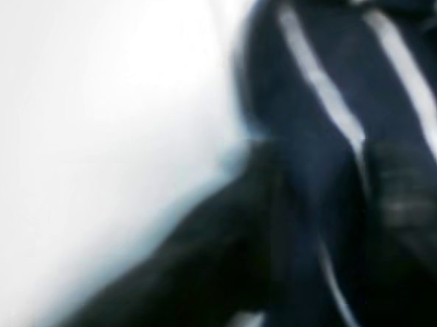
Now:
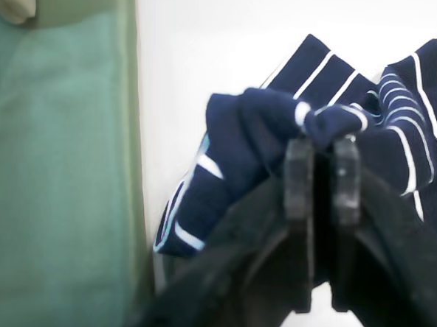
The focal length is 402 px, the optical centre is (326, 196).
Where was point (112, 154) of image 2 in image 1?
out of view
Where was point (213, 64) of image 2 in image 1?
out of view
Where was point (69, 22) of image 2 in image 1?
out of view
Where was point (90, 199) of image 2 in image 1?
out of view
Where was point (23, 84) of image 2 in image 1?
out of view
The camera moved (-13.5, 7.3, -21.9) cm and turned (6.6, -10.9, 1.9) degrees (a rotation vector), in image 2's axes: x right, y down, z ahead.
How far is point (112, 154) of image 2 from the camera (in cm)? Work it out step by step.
Match in image 1: out of view, so can't triangulate
Depth ≈ 31.1 cm
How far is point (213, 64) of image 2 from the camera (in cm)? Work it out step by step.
Match in image 1: out of view, so can't triangulate
Depth ≈ 34.3 cm
